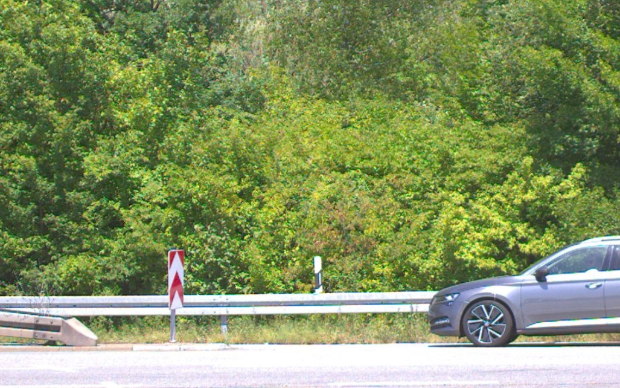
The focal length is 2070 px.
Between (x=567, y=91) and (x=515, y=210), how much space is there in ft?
6.81

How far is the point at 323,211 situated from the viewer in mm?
35646

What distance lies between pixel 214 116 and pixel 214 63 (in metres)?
1.29

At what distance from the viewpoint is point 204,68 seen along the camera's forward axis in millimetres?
39842

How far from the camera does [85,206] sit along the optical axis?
3655cm

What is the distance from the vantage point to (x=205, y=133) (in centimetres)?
3564

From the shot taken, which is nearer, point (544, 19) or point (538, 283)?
point (538, 283)

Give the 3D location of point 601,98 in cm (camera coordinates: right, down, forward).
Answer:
(472, -153, 3343)

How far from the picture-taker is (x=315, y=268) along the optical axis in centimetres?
3439

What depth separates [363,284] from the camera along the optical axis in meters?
33.8

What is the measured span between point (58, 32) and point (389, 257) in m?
7.18

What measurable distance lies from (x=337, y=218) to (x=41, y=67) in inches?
225

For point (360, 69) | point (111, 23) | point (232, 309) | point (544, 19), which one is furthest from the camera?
point (360, 69)

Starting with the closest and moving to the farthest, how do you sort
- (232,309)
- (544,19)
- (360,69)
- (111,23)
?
(232,309)
(544,19)
(111,23)
(360,69)

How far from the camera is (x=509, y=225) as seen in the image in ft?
108

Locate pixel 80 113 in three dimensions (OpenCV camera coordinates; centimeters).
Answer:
(-393, -136, 3548)

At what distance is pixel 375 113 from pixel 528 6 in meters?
9.04

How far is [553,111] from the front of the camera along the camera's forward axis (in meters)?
34.0

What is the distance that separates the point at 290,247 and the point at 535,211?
13.9 ft

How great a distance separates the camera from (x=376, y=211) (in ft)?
116

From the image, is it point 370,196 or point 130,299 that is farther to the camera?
point 370,196

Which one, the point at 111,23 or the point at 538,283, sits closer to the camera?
the point at 538,283

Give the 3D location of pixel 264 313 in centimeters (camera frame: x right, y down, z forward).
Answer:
(-75, 196, 3427)
